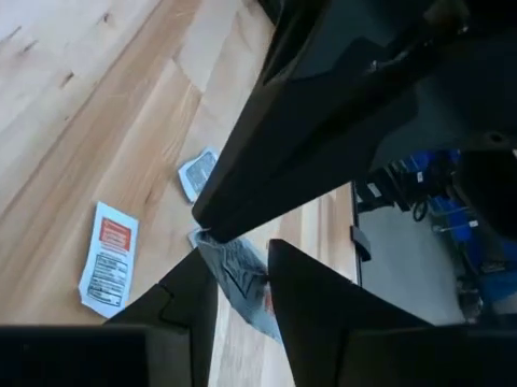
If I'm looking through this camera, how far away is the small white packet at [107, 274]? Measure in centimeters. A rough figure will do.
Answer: Roughly 19 cm.
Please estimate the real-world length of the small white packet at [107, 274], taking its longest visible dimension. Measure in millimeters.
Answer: around 60 mm
